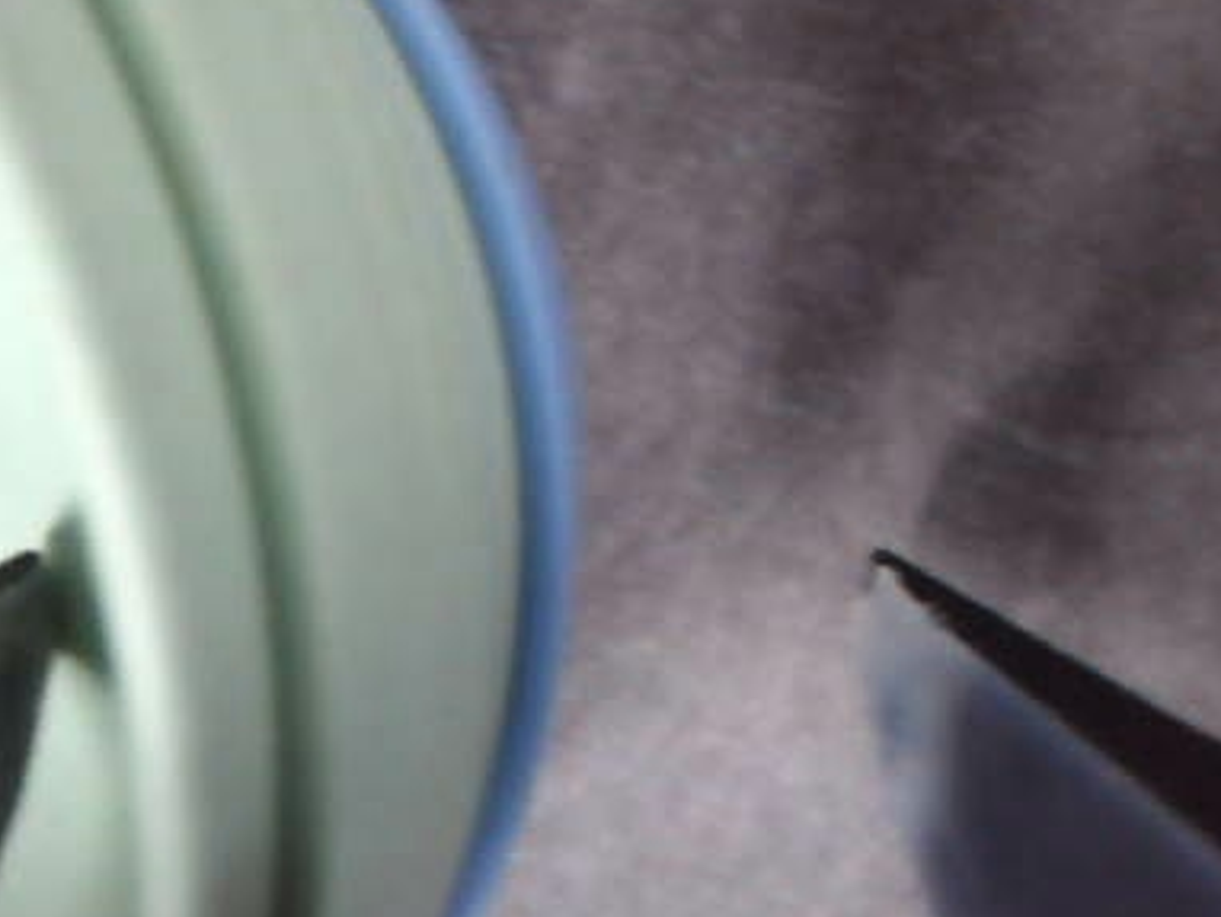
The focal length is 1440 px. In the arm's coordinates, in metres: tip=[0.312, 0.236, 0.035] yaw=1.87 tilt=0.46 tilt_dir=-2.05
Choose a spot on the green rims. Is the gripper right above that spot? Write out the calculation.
Green rims: at (215, 353)
Where the gripper would land: (528, 542)
Offset right in the picture ≈ 0.008 m, ignoring height (the point only appears left of the landing spot because of the viewpoint)
Offset up in the picture ≈ 0.027 m
Picture right, in the arm's axes = (cos(yaw), sin(yaw)) = (cos(1.87), sin(1.87)) = (-0.295, 0.956)
Picture up, in the arm's axes = (-sin(yaw), cos(yaw)) = (-0.956, -0.295)
Move = offset right * picture right + offset up * picture up = 0.008 * (-0.295, 0.956) + 0.027 * (-0.956, -0.295) = (-0.028, 0.000) m
Target = tip + move = (0.312, 0.236) + (-0.028, 0.000) = (0.284, 0.236) m
Distance to move = sqrt((-0.028)^2 + 0.000^2) = 0.028 m
Lined up (within 0.02 m)? 0.028 >= 0.02, so no
